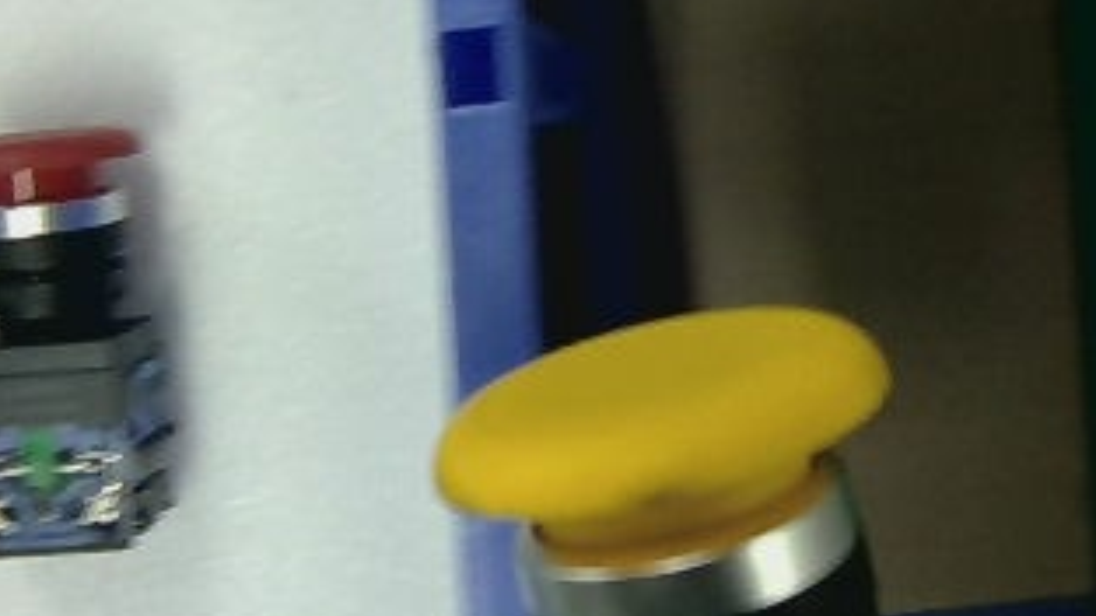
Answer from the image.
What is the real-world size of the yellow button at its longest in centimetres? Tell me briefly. Approximately 4 cm.
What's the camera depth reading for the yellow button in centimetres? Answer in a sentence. It's about 14 cm away.
